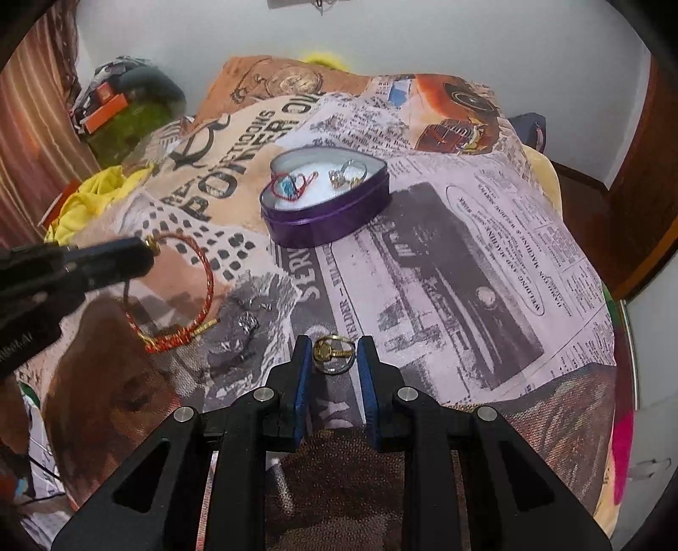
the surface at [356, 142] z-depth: 0.265 m
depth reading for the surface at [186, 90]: 1.143 m
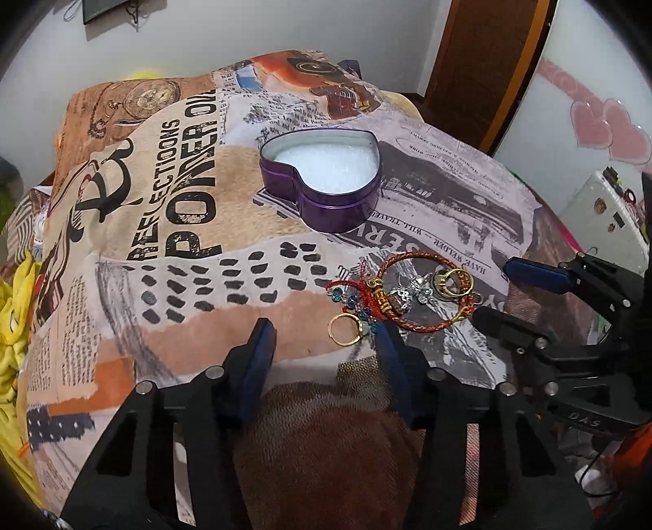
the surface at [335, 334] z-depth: 0.131 m
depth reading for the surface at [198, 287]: 0.132 m
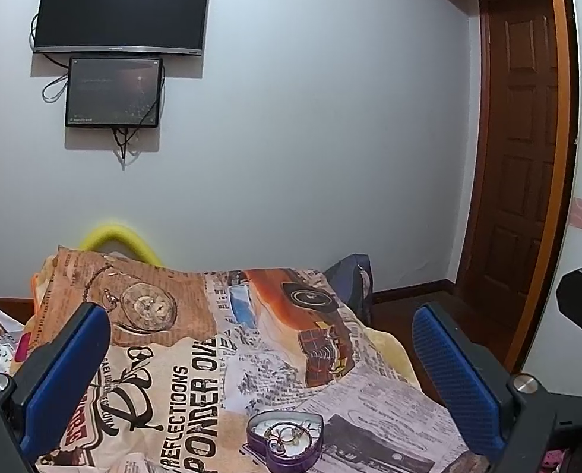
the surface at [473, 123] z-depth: 2.086 m
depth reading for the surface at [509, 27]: 1.654 m
